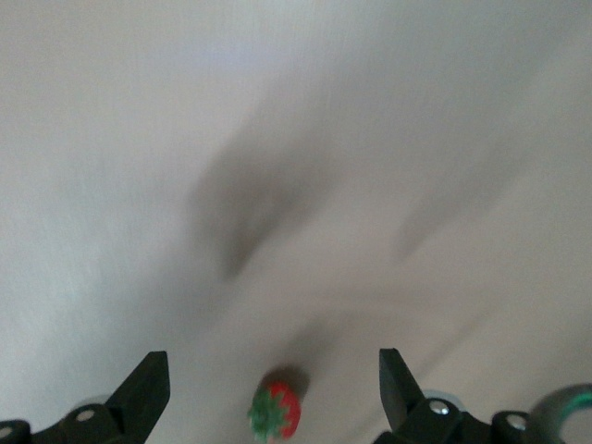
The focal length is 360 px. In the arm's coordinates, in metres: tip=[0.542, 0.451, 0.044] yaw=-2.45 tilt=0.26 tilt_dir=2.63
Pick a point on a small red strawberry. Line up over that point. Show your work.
Small red strawberry: pixel (274, 413)
Going straight down, the gripper lands at: (271, 299)
Error right in the picture ~ -0.001 m
Error up in the picture ~ -0.078 m
Picture right, in the arm's axes = (cos(yaw), sin(yaw)) = (cos(-2.45), sin(-2.45)) = (-0.770, -0.638)
Picture up, in the arm's axes = (-sin(yaw), cos(yaw)) = (0.638, -0.770)
Move = error right * picture right + error up * picture up = -0.001 * (-0.770, -0.638) + (-0.078) * (0.638, -0.770) = (-0.049, 0.061) m
Goal = tip + move = (0.542, 0.451) + (-0.049, 0.061) = (0.493, 0.512) m
Length of the move = sqrt((-0.049)**2 + 0.061**2) = 0.078 m
Already lined up (within 0.02 m)? 0.078 >= 0.02, so no
